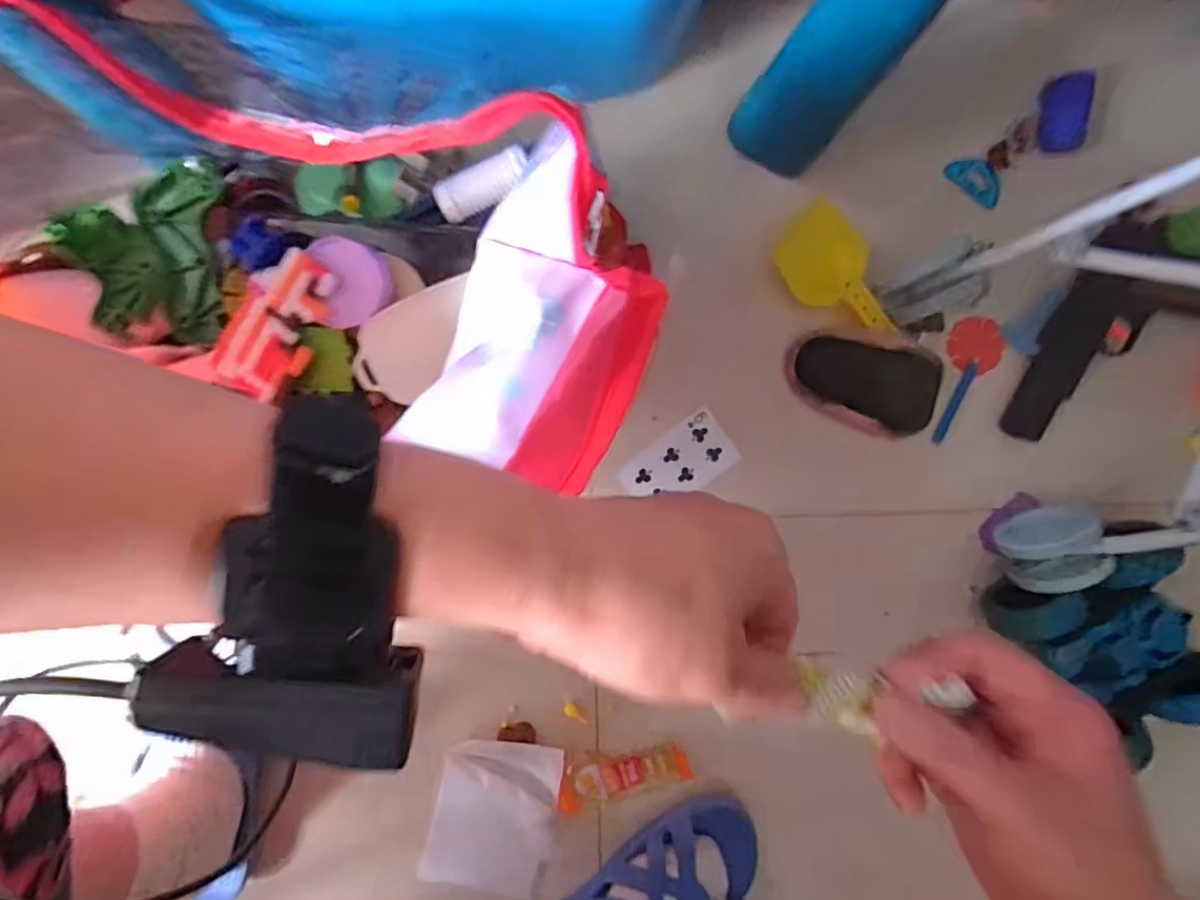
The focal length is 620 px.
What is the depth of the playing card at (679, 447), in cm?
51.4
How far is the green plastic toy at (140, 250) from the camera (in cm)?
39.8
